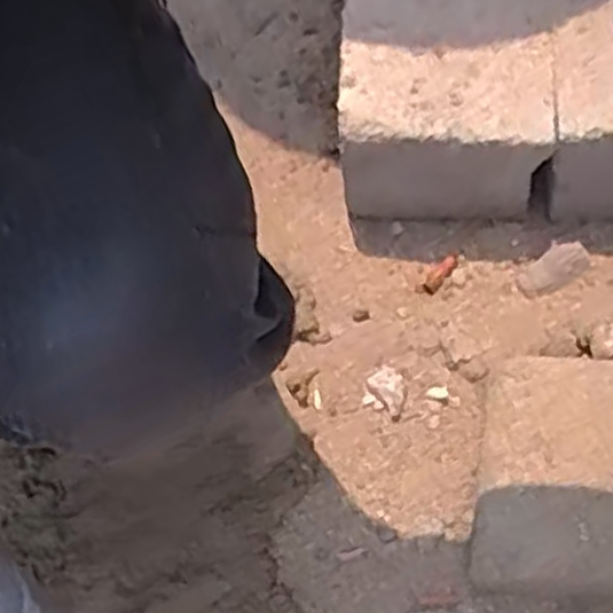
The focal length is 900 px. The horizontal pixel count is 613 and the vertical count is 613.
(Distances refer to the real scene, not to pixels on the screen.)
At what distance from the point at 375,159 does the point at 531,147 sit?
0.361 feet

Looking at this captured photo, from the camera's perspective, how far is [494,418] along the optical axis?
0.58m

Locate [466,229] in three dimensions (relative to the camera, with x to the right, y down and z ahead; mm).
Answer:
(127, -58, 720)

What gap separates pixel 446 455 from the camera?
63.3 cm

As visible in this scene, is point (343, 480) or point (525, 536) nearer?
point (525, 536)

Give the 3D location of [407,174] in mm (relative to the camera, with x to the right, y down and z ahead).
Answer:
(75, -93, 677)

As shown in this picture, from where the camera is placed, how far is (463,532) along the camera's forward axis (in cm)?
60.0

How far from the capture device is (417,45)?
0.68 meters

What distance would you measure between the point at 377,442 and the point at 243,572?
13.4 centimetres

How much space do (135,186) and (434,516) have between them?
14.17 inches

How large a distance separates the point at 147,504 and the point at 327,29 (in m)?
0.44

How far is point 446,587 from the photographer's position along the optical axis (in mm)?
589

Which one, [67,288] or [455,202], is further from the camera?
[455,202]

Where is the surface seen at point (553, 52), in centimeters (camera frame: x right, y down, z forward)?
(17.8, -17.8, 66.9)

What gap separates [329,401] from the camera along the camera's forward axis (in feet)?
2.18

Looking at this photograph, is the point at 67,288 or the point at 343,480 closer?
the point at 67,288

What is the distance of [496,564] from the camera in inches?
21.75

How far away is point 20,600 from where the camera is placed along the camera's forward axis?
0.37 m

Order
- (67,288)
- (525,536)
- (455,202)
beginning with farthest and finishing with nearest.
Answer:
(455,202) > (525,536) > (67,288)

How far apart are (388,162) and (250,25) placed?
0.26 m

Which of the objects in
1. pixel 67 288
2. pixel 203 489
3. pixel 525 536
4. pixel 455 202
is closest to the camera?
pixel 67 288

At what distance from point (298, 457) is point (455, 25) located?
13.17 inches

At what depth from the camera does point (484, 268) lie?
0.70 metres
